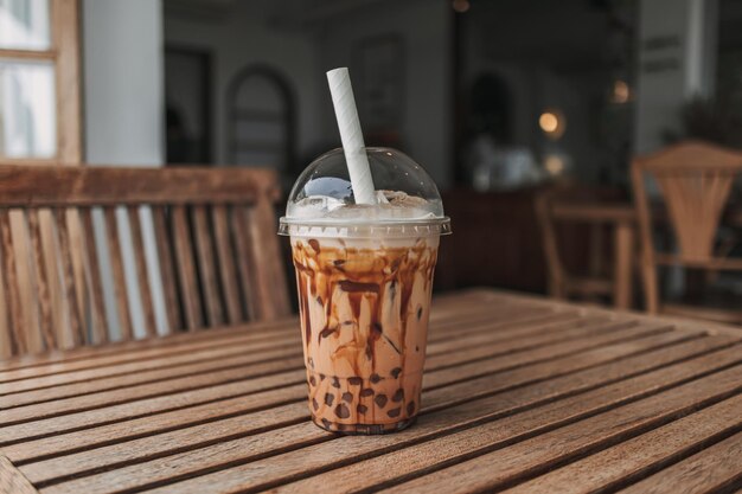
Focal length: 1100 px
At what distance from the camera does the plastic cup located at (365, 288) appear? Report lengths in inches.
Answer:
24.0
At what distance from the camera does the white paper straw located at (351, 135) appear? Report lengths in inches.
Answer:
24.7
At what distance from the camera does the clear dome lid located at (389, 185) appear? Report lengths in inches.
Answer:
25.1
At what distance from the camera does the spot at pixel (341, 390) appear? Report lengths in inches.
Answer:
24.4
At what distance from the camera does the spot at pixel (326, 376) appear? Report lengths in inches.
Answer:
24.6
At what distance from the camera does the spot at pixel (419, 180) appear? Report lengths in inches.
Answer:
25.4
